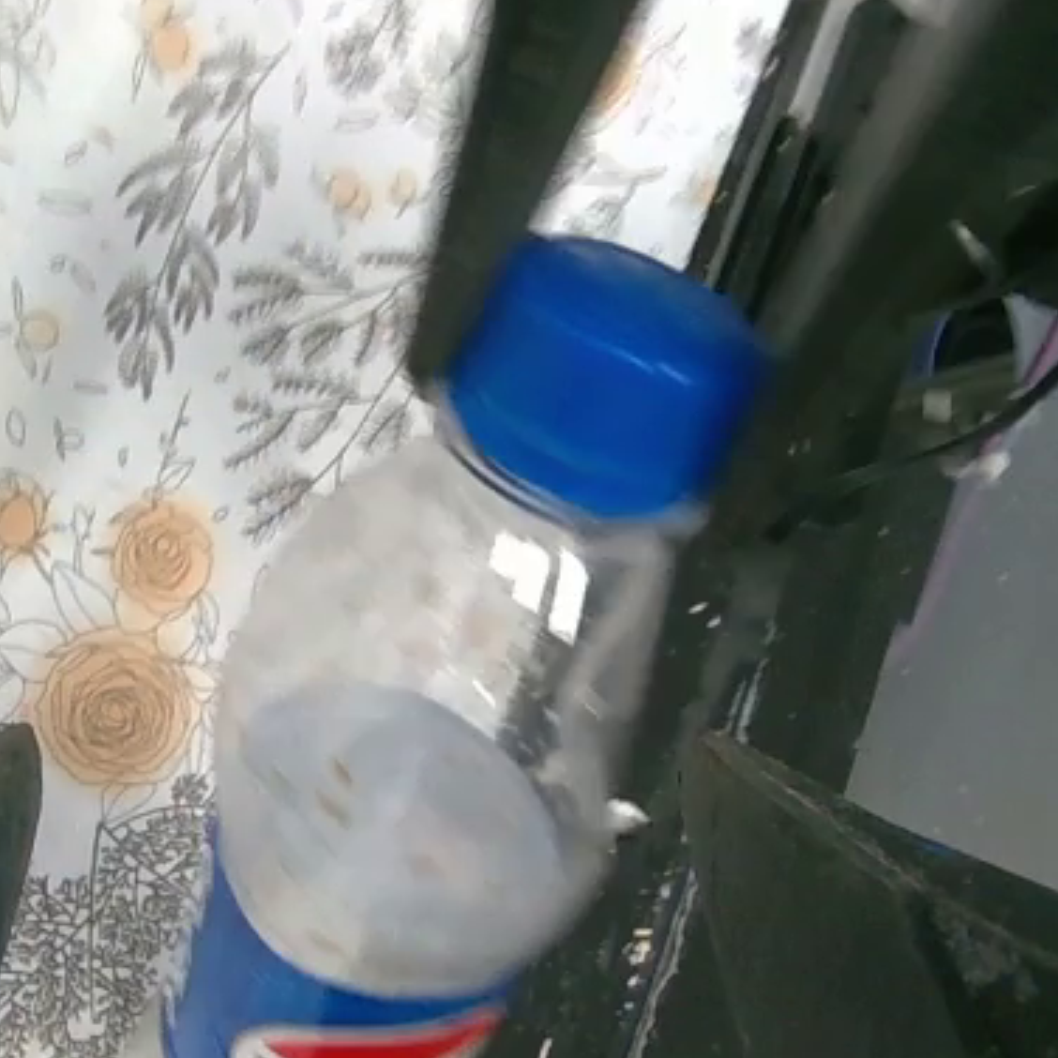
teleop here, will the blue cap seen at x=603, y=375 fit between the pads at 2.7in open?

Yes

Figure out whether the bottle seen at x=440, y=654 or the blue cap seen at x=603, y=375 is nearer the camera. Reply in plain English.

The nearer to the camera, of the blue cap seen at x=603, y=375 and the bottle seen at x=440, y=654, is the blue cap.

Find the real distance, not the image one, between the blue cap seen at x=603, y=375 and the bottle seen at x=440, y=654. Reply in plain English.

Between the blue cap seen at x=603, y=375 and the bottle seen at x=440, y=654, the distance is 0.040m.

